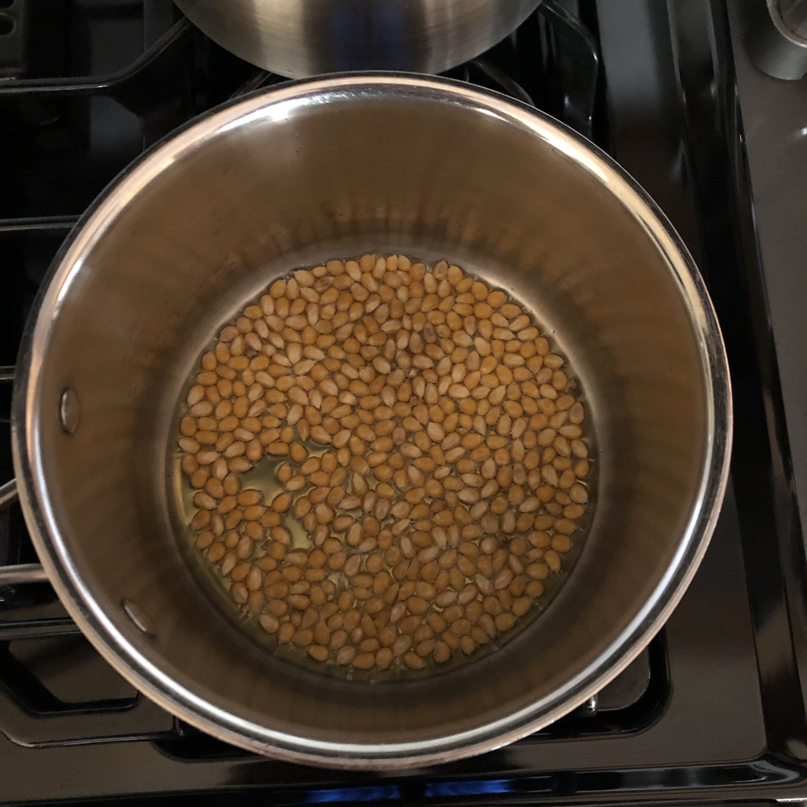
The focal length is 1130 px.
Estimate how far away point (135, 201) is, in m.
0.312
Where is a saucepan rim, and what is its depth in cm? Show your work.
Pixel: (288, 741)
Edges: (22, 484), (724, 368)
Size in the image = √((724 − 22)² + (484 − 368)²) = 712 px
Physical size ≈ 18.4 cm
Distance = focal length × physical size ÷ size in the image = 1130 × 18.4 ÷ 712 = 29.2 cm
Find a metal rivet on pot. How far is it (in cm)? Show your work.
Pixel: (68, 411)
Edges: (68, 386), (70, 433)
Size in the image = √((70 − 68)² + (433 − 386)²) = 47 px
Physical size ≈ 1.3 cm
Distance = focal length × physical size ÷ size in the image = 1130 × 1.3 ÷ 47 = 31.3 cm
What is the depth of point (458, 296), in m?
0.405
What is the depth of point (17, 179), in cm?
37.4
